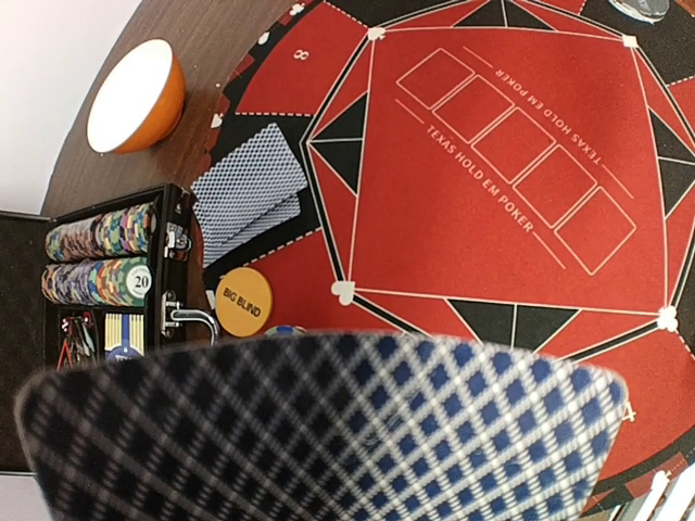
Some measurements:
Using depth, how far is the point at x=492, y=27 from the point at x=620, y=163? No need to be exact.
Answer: 14 cm
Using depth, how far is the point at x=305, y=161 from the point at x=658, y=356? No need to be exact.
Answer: 27 cm
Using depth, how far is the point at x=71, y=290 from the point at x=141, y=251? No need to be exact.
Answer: 10 cm
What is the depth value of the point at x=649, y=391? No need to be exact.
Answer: 16 cm
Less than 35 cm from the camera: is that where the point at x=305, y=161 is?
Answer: Yep
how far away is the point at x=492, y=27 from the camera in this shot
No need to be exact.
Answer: 22 cm
